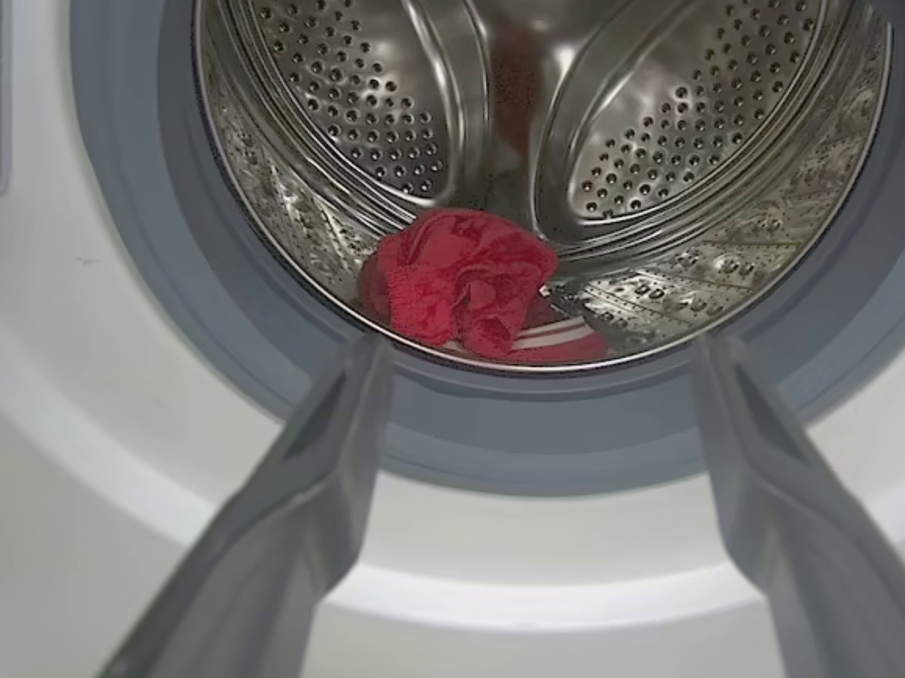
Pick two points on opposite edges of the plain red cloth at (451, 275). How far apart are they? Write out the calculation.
Actual size ≈ 11.3 cm
Opposite edges: (377, 248), (532, 306)
Size in the image = √((532 - 377)² + (306 - 248)²) = 165 px
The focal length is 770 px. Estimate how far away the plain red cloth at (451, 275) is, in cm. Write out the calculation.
Distance from the camera = focal length · actual size / size in the image = 770 · 11.3 / 165 = 52.7 cm
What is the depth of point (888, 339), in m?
0.326
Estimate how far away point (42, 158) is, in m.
0.280
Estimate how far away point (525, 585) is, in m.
0.414
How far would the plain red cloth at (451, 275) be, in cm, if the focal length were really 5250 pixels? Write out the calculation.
Distance from the camera = focal length · actual size / size in the image = 5250 · 11.3 / 165 = 359.5 cm
